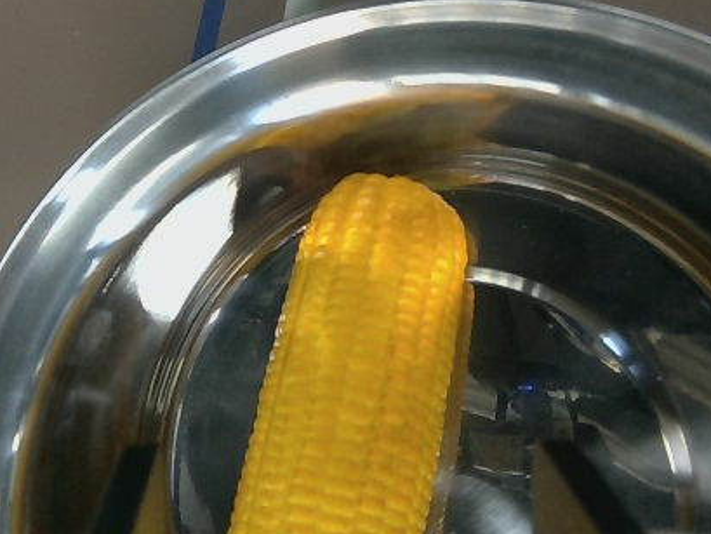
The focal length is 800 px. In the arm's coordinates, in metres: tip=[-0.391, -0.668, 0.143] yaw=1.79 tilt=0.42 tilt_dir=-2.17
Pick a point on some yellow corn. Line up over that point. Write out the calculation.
Yellow corn: at (332, 503)
Where the gripper would land: (382, 451)
Error right in the image ≈ -0.012 m
Error up in the image ≈ -0.012 m
Image right, in the arm's axes = (cos(yaw), sin(yaw)) = (cos(1.79), sin(1.79)) = (-0.217, 0.976)
Image up, in the arm's axes = (-sin(yaw), cos(yaw)) = (-0.976, -0.217)
Move = error right × image right + error up × image up = -0.012 × (-0.217, 0.976) + (-0.012) × (-0.976, -0.217) = (0.014, -0.009) m
Target = tip + move = (-0.391, -0.668) + (0.014, -0.009) = (-0.377, -0.677) m
Distance to move = √(0.014² + (-0.009)²) = 0.017 m
Lined up to begin with (within 0.02 m)? 0.017 < 0.02, so yes
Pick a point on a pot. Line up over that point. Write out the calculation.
Pot: at (633, 169)
Where the gripper would land: (382, 451)
Error right in the image ≈ 0.064 m
Error up in the image ≈ 0.068 m
Image right, in the arm's axes = (cos(yaw), sin(yaw)) = (cos(1.79), sin(1.79)) = (-0.217, 0.976)
Image up, in the arm's axes = (-sin(yaw), cos(yaw)) = (-0.976, -0.217)
Move = error right × image right + error up × image up = 0.064 × (-0.217, 0.976) + 0.068 × (-0.976, -0.217) = (-0.080, 0.048) m
Target = tip + move = (-0.391, -0.668) + (-0.080, 0.048) = (-0.471, -0.620) m
Distance to move = √((-0.080)² + 0.048²) = 0.093 m
Lined up to begin with (within 0.02 m)? 0.093 ≥ 0.02, so no
